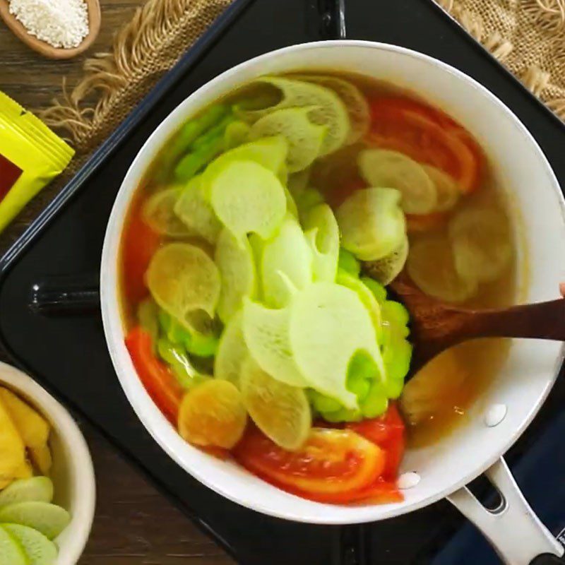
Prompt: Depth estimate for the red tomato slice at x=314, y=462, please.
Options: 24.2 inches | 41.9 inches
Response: 24.2 inches

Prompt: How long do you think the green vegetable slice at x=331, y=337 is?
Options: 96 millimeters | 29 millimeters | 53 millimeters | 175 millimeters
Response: 53 millimeters

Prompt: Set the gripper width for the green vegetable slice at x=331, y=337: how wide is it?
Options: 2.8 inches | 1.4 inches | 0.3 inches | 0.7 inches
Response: 1.4 inches

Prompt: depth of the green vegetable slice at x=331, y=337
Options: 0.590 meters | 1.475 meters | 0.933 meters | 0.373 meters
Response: 0.590 meters

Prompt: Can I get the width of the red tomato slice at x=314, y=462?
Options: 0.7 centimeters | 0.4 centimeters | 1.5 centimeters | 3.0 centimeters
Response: 3.0 centimeters

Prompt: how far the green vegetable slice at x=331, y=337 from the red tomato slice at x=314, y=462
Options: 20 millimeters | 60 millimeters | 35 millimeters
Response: 60 millimeters

